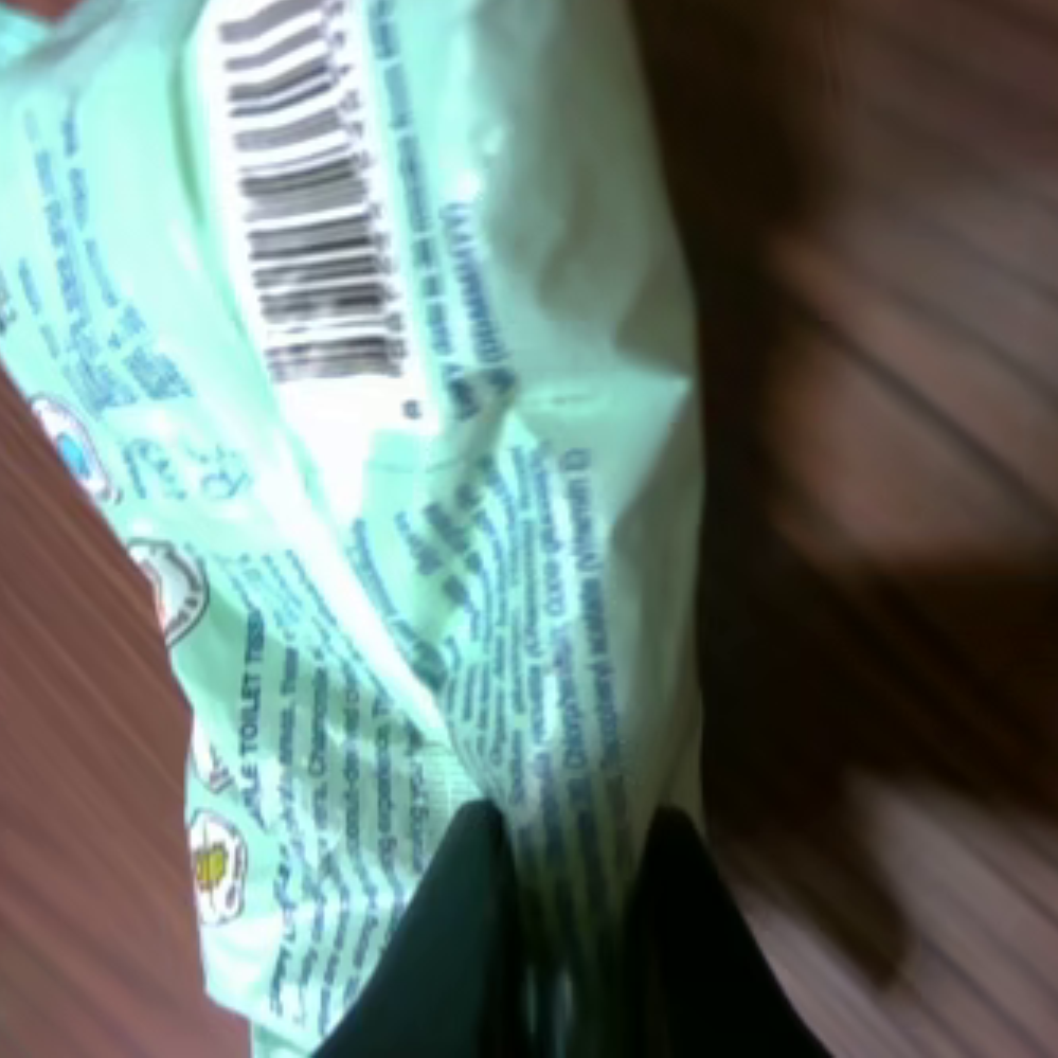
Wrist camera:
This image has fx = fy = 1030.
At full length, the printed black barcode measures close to 2.8 cm.
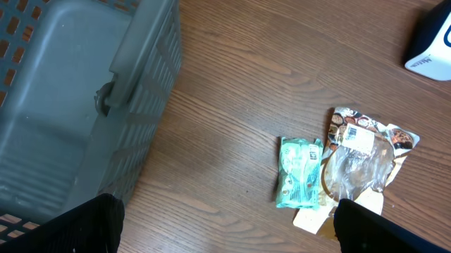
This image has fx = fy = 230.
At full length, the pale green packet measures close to 11.5 cm.
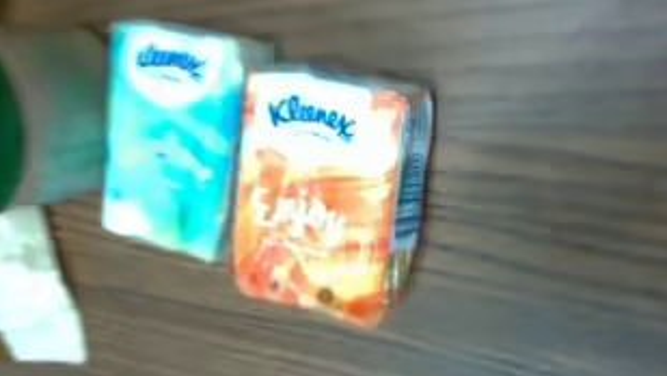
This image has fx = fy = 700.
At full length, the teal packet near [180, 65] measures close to 7.5 cm.
